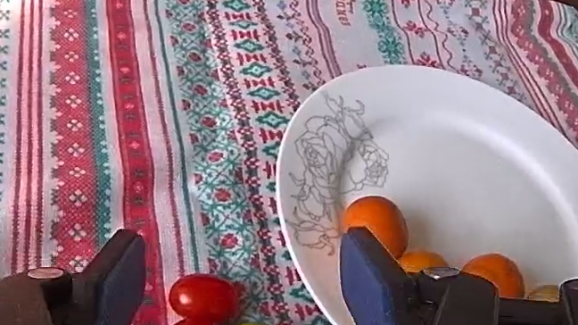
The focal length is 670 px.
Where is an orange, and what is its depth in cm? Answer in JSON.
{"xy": [375, 206], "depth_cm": 27.2}
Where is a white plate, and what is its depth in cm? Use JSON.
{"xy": [478, 174], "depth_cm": 34.0}
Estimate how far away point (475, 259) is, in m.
0.278
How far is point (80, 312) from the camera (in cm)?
9.8
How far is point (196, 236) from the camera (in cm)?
27.5
